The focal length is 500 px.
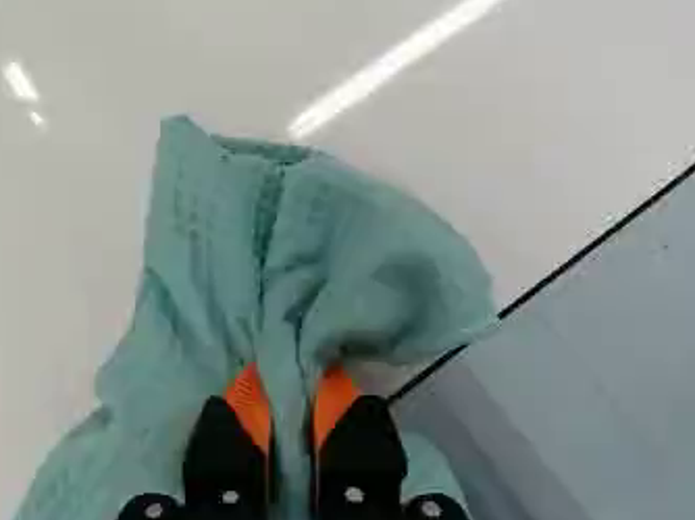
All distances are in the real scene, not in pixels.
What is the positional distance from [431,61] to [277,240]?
0.410 feet

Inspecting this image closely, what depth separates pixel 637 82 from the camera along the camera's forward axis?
24.3cm

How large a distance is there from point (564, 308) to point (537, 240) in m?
0.853

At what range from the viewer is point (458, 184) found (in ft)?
0.751

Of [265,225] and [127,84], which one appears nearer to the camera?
[265,225]

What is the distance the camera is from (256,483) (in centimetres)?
12.3

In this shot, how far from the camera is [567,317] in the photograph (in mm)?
999

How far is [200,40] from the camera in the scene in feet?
0.804

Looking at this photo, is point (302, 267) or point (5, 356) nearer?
point (302, 267)

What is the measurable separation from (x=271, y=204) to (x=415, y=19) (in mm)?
127

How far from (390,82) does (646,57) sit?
11.4 centimetres

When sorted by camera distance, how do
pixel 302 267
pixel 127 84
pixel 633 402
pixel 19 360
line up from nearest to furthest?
pixel 302 267 → pixel 19 360 → pixel 127 84 → pixel 633 402

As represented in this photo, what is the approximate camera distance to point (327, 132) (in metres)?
0.234

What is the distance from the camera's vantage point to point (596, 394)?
96.5 cm

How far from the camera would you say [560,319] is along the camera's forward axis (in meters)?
0.997

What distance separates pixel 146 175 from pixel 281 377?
132mm

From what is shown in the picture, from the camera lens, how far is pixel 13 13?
248mm

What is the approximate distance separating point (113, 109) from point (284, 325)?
154 mm

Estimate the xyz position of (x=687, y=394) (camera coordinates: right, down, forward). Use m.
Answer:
(0.618, 0.249, 0.969)

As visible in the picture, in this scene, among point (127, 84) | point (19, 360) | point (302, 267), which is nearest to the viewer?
point (302, 267)

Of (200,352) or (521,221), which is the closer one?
(200,352)

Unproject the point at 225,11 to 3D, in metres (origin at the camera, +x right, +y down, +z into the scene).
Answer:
(-0.061, -0.123, 0.249)

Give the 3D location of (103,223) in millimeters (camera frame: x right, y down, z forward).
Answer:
(-114, -17, 221)
